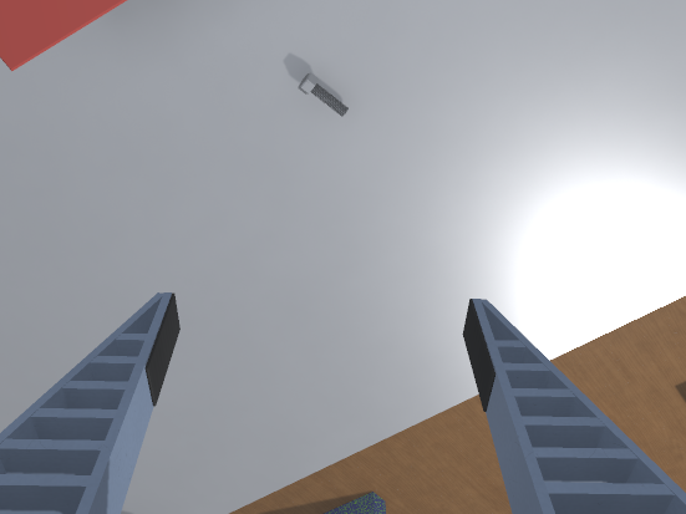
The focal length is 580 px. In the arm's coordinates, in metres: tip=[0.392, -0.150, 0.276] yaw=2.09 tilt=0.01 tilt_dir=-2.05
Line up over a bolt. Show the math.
Bolt: pixel (321, 93)
Where the gripper would land: (328, 80)
Offset right in the picture: about -0.003 m
Offset up in the picture: about -0.005 m
Picture right, in the arm's axes = (cos(yaw), sin(yaw)) = (cos(2.09), sin(2.09)) = (-0.496, 0.868)
Picture up, in the arm's axes = (-sin(yaw), cos(yaw)) = (-0.868, -0.496)
Move = offset right * picture right + offset up * picture up = -0.003 * (-0.496, 0.868) + (-0.005) * (-0.868, -0.496) = (0.006, 0.000) m
New position = tip + move = (0.392, -0.150) + (0.006, 0.000) = (0.398, -0.150) m
Length of the move = sqrt(0.006^2 + 0.000^2) = 0.006 m
Lined up before the move (within 0.02 m)? 0.006 < 0.02, so yes
